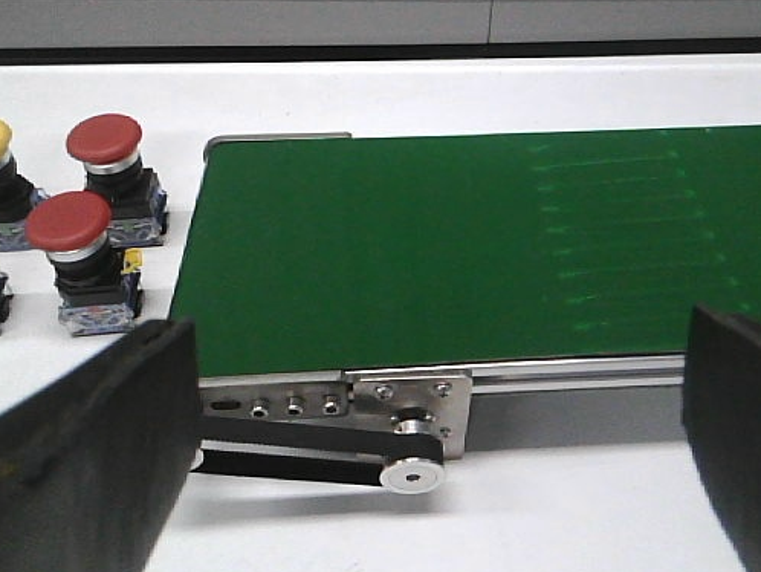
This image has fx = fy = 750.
Q1. Not the length, the width: how wide is the red button at column 106, row 138?
A1. 3.6 centimeters

